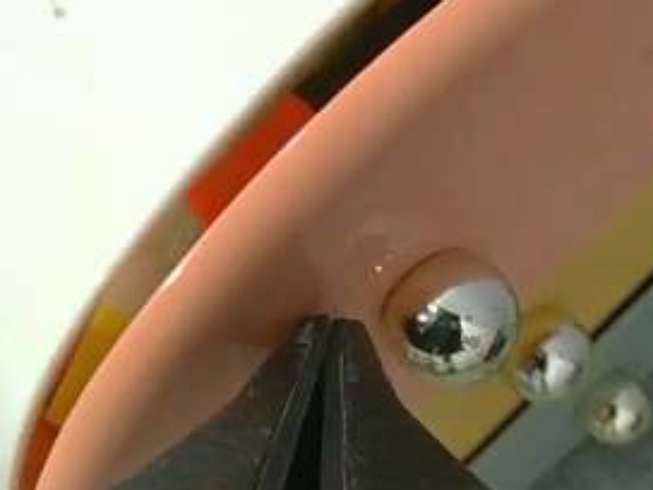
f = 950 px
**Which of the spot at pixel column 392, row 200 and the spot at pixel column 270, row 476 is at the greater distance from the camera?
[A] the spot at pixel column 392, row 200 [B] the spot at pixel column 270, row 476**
A

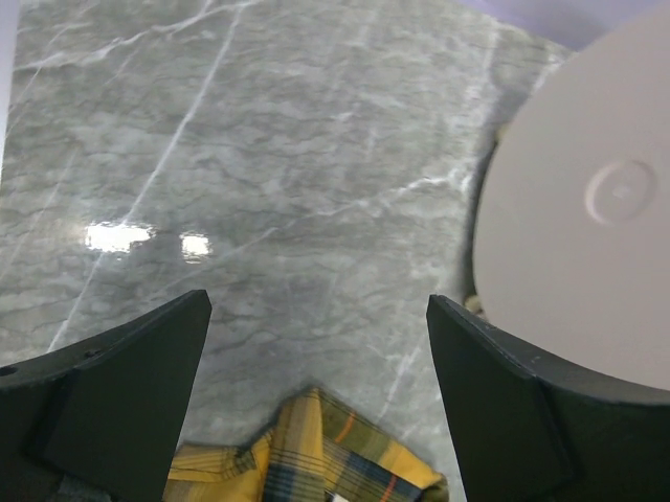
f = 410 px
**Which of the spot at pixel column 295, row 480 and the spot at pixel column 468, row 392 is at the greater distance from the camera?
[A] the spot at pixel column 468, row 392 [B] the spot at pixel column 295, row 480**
B

